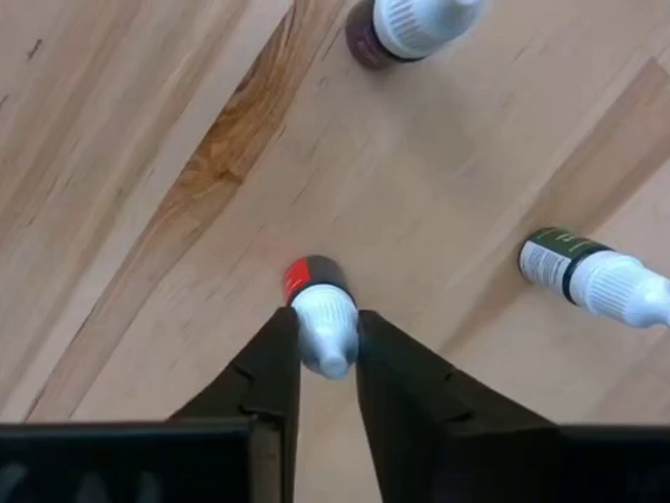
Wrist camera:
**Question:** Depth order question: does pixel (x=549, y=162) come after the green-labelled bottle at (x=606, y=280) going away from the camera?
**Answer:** yep

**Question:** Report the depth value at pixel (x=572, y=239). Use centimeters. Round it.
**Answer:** It's about 14 centimeters away.

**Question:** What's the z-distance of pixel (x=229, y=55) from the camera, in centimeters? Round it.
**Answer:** Its depth is about 11 centimeters.

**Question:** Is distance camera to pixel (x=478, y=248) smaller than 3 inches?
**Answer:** nope

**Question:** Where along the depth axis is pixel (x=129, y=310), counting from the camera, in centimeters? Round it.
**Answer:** Estimated at 13 centimeters.

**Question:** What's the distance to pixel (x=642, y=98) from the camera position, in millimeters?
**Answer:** Estimated at 146 millimeters.

